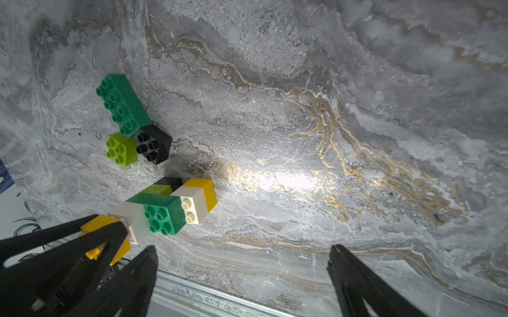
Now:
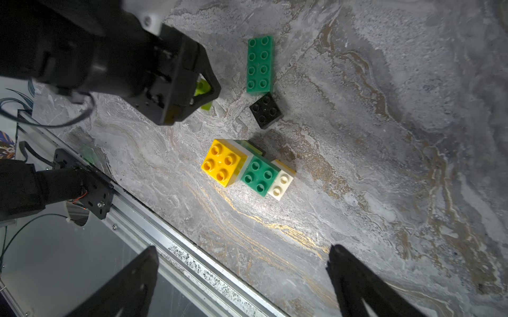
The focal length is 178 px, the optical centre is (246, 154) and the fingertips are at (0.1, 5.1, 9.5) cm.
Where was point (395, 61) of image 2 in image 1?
[219, 20]
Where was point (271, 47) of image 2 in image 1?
[115, 84]
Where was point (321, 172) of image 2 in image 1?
[230, 173]
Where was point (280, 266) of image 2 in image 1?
[251, 271]
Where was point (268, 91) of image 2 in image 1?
[138, 128]
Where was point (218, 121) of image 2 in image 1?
[135, 171]
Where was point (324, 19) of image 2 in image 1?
[141, 21]
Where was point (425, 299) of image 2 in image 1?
[387, 252]
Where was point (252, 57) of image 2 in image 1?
[107, 105]
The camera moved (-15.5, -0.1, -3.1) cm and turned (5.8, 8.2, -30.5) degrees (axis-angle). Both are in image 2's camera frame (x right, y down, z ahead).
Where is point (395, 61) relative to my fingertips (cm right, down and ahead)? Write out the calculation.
Same point in image 1: (219, 20)
Lens distortion: small
Without the rotation = (219, 20) rotated by (-5.8, -8.2, 30.5) degrees = (260, 43)
Disparity in x = 260 − 395 = -135 px
Pixels from centre = 260 − 246 = 14 px
Depth = (focal length × move right − pixels from centre × move ahead) / disparity = (178 × (-15.5) − 14 × (-3.1)) / (-135) = (-2759 − (-43.4)) / (-135) = -2715.6 / (-135) = 20.1 cm
Right of the camera ≈ 17.0 cm
Down from the camera ≈ -9.9 cm
Offset = (right, down, depth) − fingertips = (17.0, -9.9, 20.1) − (0.1, 5.1, 9.5) = (16.9, -15.0, 10.6) cm
Between the fingers? no
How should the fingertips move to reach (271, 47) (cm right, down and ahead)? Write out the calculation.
Same point in image 1: (115, 84)
Lens distortion: small
Without the rotation = (115, 84) rotated by (-5.8, -8.2, 30.5) degrees = (136, 32)
Disparity in x = 136 − 271 = -135 px
Pixels from centre = 136 − 246 = -110 px
Depth = (focal length × move right − pixels from centre × move ahead) / disparity = (178 × (-15.5) − (-110) × (-3.1)) / (-135) = (-2759 − 341) / (-135) = -3100 / (-135) = 23.0 cm
Right of the camera ≈ 3.2 cm
Down from the camera ≈ -13.0 cm
Offset = (right, down, depth) − fingertips = (3.2, -13.0, 23.0) − (0.1, 5.1, 9.5) = (3.1, -18.1, 13.5) cm
Between the fingers? no
